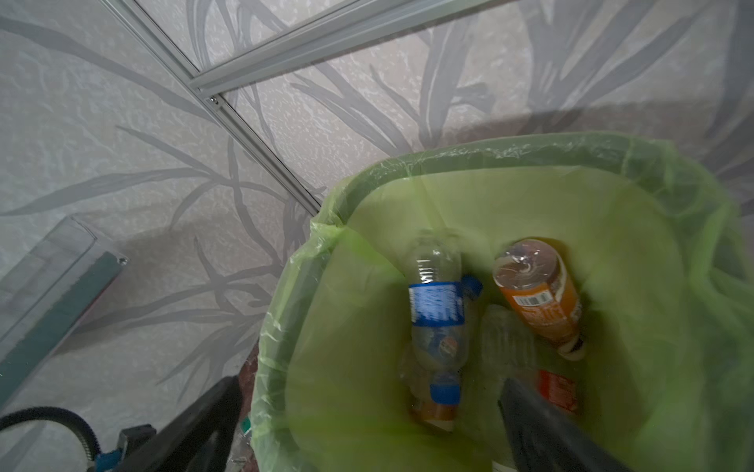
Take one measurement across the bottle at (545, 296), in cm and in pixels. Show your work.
Actual span ~ 14.3 cm
Edge pixels: (511, 245), (584, 353)
Span in pixels = sqrt((584 - 511)**2 + (353 - 245)**2) = 130 px
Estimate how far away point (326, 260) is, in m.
0.236
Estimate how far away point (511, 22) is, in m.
0.231
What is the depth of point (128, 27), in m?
0.438
